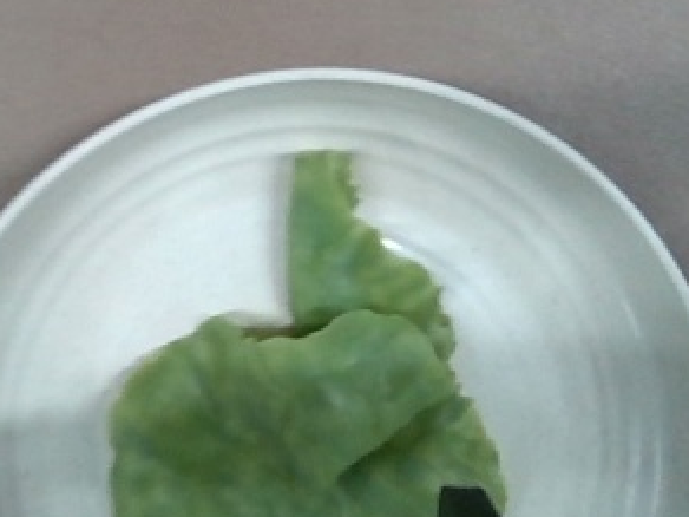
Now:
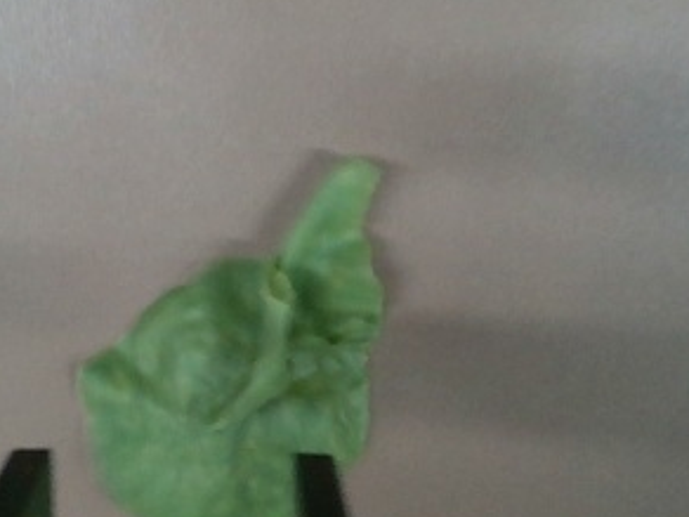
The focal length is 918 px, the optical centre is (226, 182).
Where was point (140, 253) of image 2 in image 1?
out of view
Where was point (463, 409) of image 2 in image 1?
out of view
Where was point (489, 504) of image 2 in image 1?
out of view
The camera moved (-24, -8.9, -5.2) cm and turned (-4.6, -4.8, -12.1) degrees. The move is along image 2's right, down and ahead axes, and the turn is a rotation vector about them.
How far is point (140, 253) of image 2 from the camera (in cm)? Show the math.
Same point in image 1: out of view, so can't triangulate
Estimated depth ~ 30.6 cm
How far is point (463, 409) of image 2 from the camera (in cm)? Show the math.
Same point in image 1: out of view, so can't triangulate
Estimated depth ~ 30.4 cm
